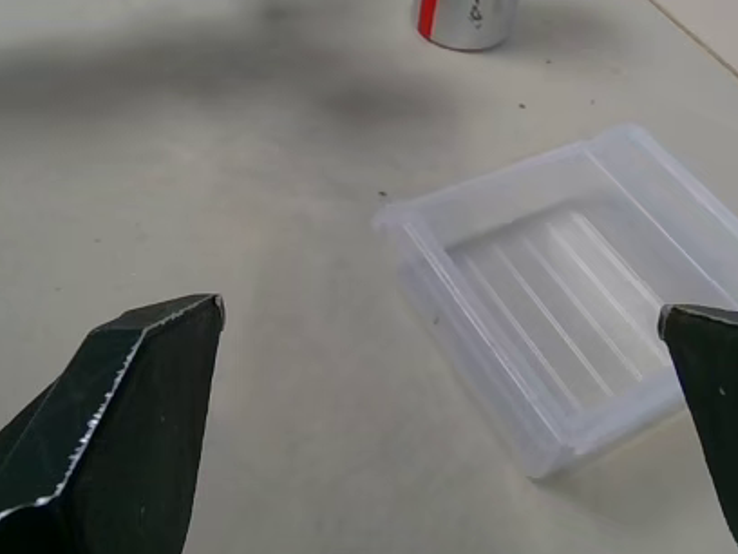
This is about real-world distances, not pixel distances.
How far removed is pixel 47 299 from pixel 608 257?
0.204 meters

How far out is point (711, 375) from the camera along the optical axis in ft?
0.299

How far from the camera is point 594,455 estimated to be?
0.227 meters

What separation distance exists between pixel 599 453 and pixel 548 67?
199mm

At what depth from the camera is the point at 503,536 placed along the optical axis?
0.210m

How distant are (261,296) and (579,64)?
20.7 centimetres

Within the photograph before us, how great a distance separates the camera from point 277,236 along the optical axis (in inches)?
10.53

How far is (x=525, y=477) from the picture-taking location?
221 millimetres

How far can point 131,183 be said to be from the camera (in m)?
0.276

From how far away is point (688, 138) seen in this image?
0.323m

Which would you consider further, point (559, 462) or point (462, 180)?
point (462, 180)

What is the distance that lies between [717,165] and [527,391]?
0.156 metres

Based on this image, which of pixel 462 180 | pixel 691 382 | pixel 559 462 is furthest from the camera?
pixel 462 180

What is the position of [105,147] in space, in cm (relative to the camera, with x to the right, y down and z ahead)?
(-10.5, -5.2, 28.6)

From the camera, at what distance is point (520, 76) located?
13.36 inches

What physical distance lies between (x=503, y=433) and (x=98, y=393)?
0.588 ft

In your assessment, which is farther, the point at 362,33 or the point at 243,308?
the point at 362,33

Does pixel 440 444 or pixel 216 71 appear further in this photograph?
pixel 216 71

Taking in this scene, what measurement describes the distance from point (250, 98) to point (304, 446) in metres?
0.161

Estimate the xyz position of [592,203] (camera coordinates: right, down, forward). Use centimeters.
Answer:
(9.1, -3.0, 28.9)

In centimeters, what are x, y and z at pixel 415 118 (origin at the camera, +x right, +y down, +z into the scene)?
(2.0, -7.0, 31.4)

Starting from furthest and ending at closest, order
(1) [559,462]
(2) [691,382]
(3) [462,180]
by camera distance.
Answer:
(3) [462,180]
(1) [559,462]
(2) [691,382]

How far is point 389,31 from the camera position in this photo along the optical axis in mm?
350
